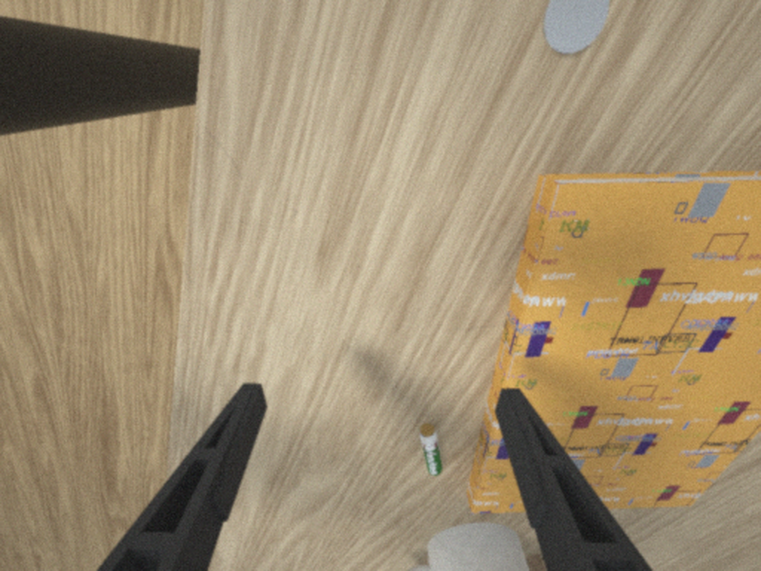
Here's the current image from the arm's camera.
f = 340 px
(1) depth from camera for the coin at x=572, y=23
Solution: 10.9 cm.
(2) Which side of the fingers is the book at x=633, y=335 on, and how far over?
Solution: Right 12.2 cm.
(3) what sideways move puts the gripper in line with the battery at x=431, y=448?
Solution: Right 3.2 cm.
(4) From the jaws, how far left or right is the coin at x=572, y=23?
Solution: Right 6.1 cm.
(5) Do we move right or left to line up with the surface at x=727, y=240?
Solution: Right.
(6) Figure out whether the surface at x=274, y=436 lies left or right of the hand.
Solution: Left.
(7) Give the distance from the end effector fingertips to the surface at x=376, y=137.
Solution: 9.6 cm.
